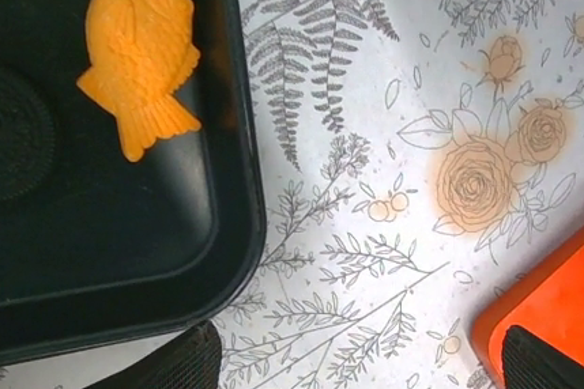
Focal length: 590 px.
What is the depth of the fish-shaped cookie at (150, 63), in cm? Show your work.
Physical size ~ 3.4 cm
Edge pixels: (91, 63), (196, 63)
Apparent size = 196 - 91 = 105 px
Distance from the camera = focal length * physical size / apparent size = 590 * 3.4 / 105 = 19.1 cm
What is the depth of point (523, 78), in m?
0.265
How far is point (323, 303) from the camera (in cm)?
25.5
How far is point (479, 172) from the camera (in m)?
0.268
